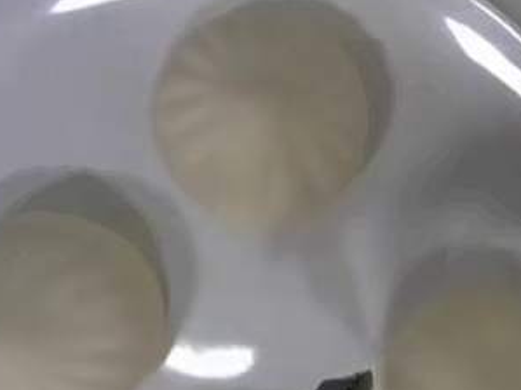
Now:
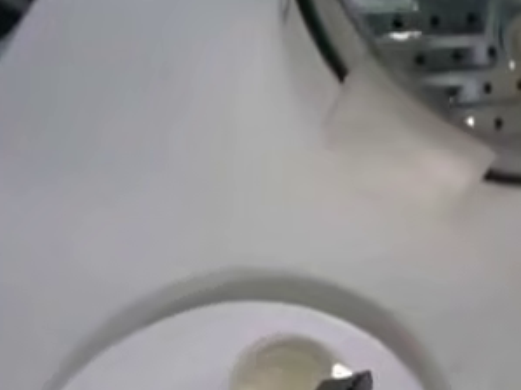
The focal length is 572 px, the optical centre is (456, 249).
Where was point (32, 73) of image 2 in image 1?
out of view
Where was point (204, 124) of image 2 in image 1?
out of view
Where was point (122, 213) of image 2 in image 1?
out of view
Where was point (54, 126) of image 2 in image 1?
out of view
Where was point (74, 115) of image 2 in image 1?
out of view
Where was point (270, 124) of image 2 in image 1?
out of view
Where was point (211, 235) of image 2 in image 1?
out of view
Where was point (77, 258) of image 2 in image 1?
out of view
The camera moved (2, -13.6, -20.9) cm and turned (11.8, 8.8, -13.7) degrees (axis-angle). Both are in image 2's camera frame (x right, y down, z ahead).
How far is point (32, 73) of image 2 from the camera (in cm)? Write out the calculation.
Match in image 1: out of view, so can't triangulate
Depth by eye: about 40.0 cm
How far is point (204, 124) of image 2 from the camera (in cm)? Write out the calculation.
Match in image 1: out of view, so can't triangulate
Depth by eye: about 43.6 cm
